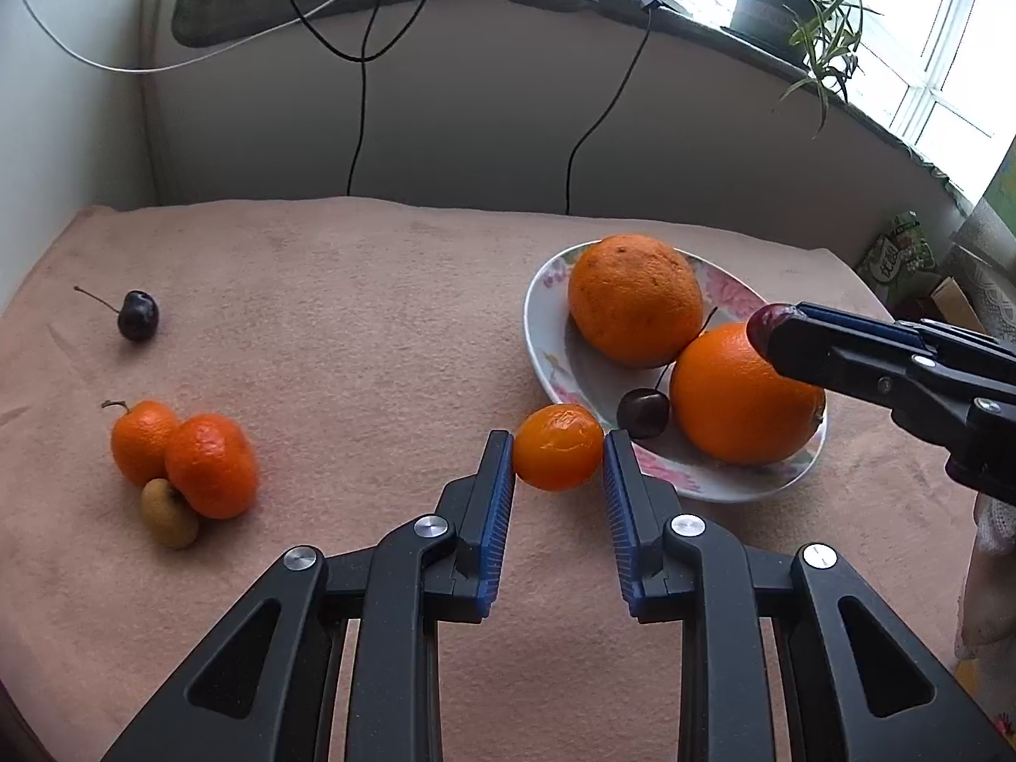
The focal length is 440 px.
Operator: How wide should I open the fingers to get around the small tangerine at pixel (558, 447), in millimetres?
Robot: 24 millimetres
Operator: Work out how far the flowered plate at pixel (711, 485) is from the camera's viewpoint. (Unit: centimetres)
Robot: 16.6 centimetres
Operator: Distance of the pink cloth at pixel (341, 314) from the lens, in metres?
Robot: 0.212 metres
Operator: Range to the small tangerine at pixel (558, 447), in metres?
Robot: 0.111 metres
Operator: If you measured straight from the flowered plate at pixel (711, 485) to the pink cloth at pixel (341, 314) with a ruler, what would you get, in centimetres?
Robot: 19.9 centimetres
